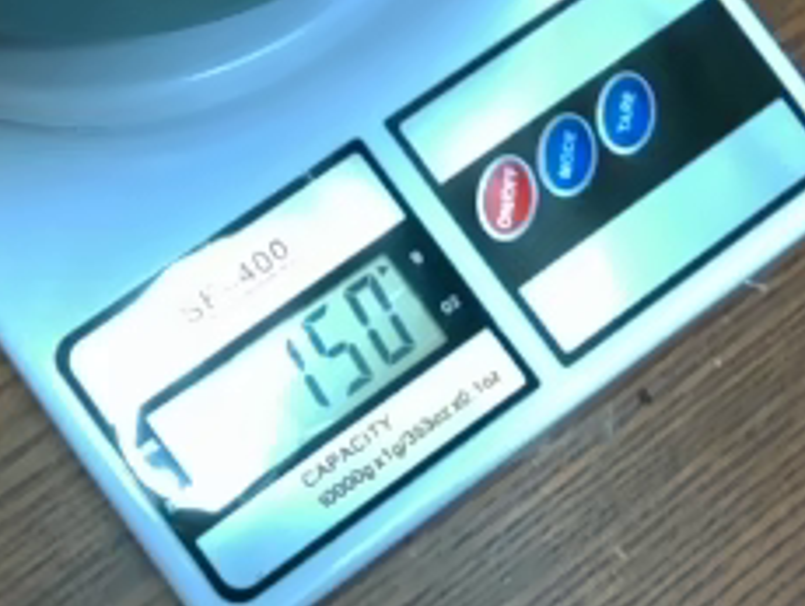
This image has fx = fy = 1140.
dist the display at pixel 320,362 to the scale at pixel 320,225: 25 mm
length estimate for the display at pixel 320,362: 52 mm
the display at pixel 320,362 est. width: 21 mm
